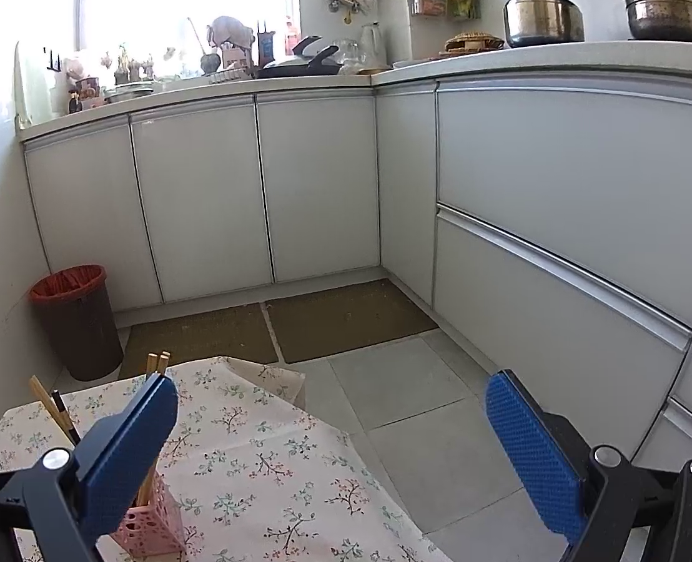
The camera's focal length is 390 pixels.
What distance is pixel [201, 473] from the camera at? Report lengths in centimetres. Roughly 42.7 centimetres from the viewpoint.
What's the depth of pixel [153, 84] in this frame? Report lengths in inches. Approximately 54.2 inches.
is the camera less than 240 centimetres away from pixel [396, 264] yes
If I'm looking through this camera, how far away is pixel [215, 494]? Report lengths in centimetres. Around 39.7 centimetres.
